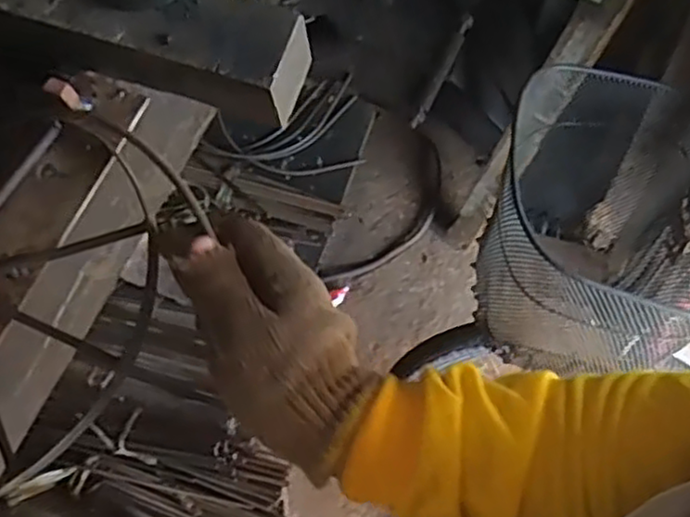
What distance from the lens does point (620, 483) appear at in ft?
1.03

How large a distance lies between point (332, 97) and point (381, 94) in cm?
8.8

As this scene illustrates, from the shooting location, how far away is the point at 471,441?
32.5 centimetres

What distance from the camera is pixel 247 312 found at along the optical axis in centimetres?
33.5

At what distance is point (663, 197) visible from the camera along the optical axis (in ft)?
3.29

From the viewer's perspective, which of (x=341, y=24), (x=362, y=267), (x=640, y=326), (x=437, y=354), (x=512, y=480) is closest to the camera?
(x=512, y=480)

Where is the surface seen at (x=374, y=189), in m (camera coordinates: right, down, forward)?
(0.060, -0.135, 1.379)

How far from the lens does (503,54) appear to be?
1192 millimetres

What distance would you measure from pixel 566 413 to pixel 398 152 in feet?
3.52

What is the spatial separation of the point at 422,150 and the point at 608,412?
107.4cm

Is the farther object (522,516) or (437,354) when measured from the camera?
(437,354)

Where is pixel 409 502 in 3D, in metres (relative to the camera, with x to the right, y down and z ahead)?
(0.031, 0.116, 0.336)

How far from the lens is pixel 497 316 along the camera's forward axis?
0.82 metres

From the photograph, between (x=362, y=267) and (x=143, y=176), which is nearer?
(x=143, y=176)

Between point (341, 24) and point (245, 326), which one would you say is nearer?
point (245, 326)

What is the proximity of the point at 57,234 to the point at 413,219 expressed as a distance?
1027 millimetres

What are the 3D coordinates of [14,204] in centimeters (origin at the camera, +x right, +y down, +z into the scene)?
(-18.3, -3.0, 40.5)

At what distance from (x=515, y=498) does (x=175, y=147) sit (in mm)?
390

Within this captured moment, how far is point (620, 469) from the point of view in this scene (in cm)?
31.4

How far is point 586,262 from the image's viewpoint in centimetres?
90.9

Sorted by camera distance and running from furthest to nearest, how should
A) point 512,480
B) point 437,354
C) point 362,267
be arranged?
point 362,267
point 437,354
point 512,480

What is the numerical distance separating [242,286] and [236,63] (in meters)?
0.12

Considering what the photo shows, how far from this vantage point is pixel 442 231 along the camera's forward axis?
137.6 centimetres
